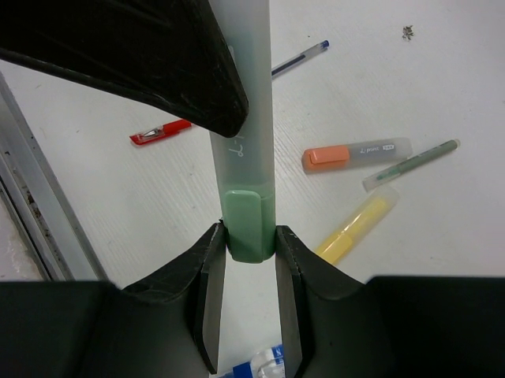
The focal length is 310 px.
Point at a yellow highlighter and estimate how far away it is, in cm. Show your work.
Pixel: (379, 204)
Opposite edges: (350, 216), (366, 233)
Span in pixels = √((366 - 350)² + (233 - 216)²) = 23 px
Real span ≈ 2.3 cm
Distance = focal length × real span / span in pixels = 310 × 2.3 / 23 = 31.0 cm
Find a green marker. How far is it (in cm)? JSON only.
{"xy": [390, 173], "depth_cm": 33.2}
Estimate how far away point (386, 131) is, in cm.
34.6
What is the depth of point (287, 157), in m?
0.335
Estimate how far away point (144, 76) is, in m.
0.089
